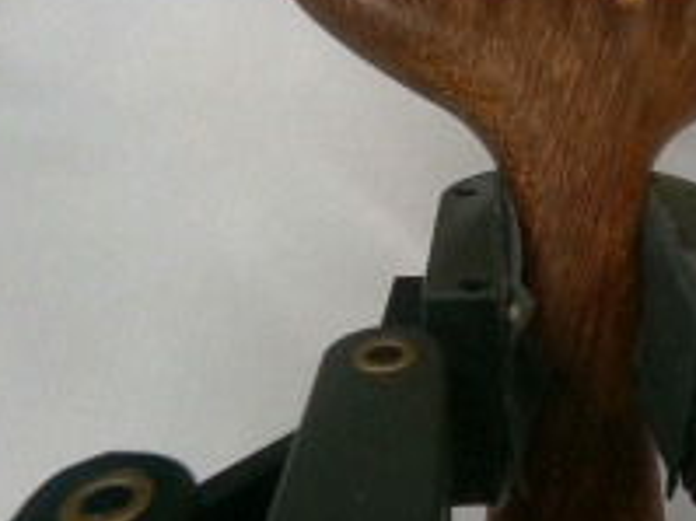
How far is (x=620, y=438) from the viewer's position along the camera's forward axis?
0.080 m

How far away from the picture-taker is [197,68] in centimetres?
25.2

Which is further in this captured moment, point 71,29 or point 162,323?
point 71,29

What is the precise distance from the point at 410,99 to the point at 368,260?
0.063 meters

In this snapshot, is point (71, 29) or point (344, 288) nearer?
point (344, 288)

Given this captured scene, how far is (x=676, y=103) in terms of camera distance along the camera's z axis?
0.251 ft

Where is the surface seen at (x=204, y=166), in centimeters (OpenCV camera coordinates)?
(-3.9, -2.7, 22.5)

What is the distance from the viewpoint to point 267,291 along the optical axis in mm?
196

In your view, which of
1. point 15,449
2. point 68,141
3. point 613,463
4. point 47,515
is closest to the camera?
point 47,515

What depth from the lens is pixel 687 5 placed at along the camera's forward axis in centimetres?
7.5

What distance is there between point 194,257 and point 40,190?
0.051 metres

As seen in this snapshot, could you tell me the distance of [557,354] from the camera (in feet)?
0.259

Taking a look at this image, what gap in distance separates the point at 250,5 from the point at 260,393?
0.150 metres

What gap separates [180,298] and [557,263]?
0.442ft

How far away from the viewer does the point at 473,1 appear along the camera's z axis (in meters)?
0.078

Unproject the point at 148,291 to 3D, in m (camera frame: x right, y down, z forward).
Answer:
(-0.047, 0.007, 0.200)

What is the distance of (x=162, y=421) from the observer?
0.585 feet

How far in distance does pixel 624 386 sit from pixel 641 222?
0.059 ft

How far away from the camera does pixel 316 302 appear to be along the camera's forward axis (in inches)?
7.55

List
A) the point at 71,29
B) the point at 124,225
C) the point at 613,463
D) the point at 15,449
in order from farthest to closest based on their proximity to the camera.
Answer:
1. the point at 71,29
2. the point at 124,225
3. the point at 15,449
4. the point at 613,463

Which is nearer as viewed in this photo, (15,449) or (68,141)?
(15,449)

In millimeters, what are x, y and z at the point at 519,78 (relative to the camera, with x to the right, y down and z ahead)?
(18, -19, 77)
